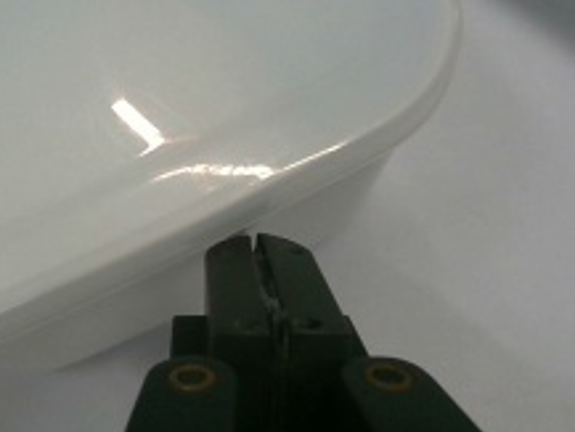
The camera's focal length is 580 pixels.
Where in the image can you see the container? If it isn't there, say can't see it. x=70, y=133
